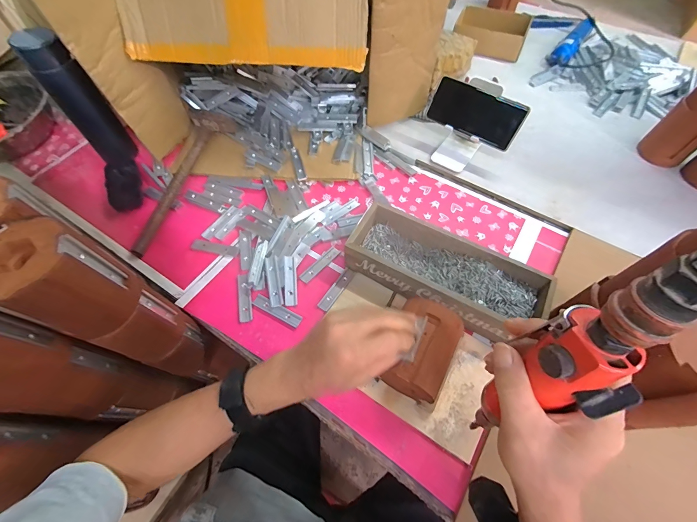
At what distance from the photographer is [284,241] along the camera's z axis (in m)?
0.50

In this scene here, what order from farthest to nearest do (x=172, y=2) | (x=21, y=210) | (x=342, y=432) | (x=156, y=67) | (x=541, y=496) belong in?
(x=156, y=67), (x=172, y=2), (x=342, y=432), (x=21, y=210), (x=541, y=496)

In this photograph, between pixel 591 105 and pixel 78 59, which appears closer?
pixel 78 59

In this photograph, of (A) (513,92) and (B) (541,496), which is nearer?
(B) (541,496)

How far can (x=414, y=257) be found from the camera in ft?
1.63

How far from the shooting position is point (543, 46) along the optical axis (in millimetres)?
793

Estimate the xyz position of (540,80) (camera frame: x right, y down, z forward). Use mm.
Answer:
(461, -434, 743)

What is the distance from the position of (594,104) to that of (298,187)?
69.0 centimetres

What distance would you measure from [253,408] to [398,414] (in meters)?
0.19

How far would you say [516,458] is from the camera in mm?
203

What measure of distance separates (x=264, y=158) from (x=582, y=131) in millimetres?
660

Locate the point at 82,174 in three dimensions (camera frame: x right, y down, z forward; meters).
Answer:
(-0.510, -0.165, 0.594)

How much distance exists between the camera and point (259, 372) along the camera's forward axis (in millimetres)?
309

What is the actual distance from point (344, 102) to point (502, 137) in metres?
0.32

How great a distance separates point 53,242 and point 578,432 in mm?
399

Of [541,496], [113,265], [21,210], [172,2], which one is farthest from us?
[172,2]

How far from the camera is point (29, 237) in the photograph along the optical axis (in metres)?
0.26

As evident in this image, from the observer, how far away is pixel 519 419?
19.9 cm

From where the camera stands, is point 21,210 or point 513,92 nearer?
point 21,210

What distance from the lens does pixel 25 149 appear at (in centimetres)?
61.5

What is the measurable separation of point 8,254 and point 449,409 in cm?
47.2

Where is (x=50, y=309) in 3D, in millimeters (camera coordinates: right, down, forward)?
(-253, 41, 263)

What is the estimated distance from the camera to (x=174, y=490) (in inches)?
23.21
